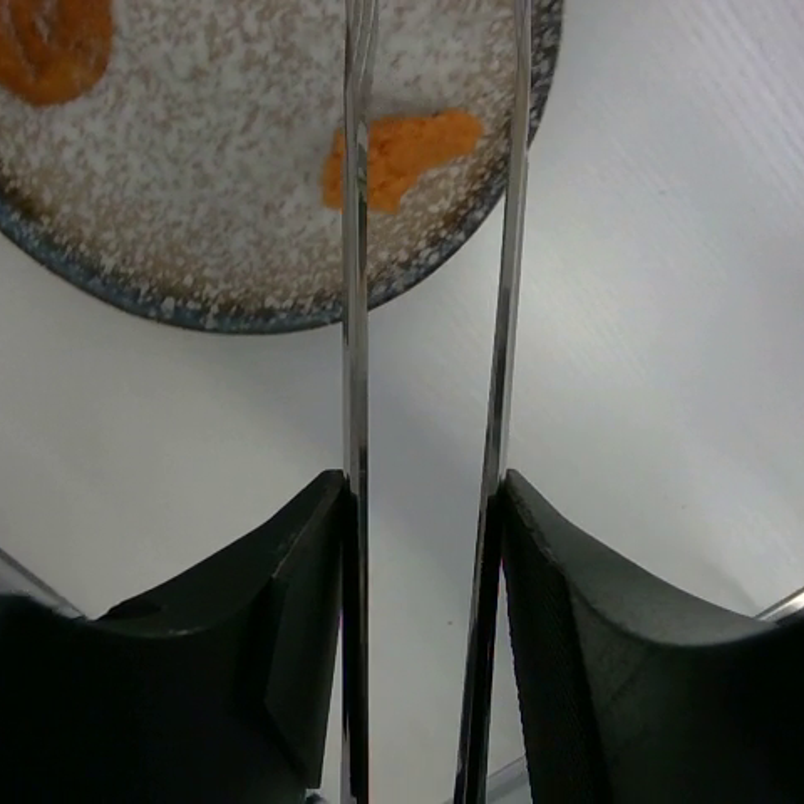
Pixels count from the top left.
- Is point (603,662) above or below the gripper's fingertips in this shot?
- below
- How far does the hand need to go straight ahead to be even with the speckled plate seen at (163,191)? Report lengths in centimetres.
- 18 centimetres
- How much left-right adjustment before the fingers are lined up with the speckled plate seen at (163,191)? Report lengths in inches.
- 5 inches to the left
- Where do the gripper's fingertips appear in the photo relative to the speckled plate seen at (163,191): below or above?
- below
